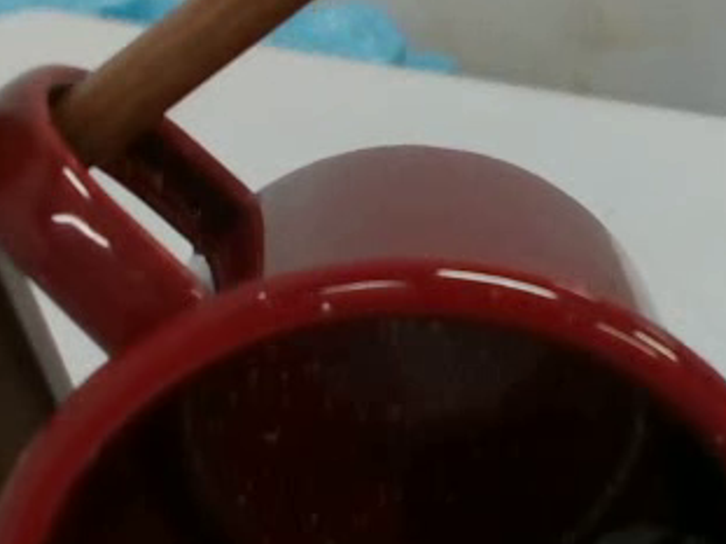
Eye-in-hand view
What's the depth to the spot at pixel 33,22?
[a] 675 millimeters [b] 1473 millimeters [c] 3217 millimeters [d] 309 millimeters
[a]
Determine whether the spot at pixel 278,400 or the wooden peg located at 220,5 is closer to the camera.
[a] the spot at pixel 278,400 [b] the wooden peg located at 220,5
[b]
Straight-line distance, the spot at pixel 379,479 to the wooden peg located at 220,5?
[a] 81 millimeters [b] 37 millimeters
[a]
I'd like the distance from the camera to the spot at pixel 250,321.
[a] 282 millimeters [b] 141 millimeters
[b]
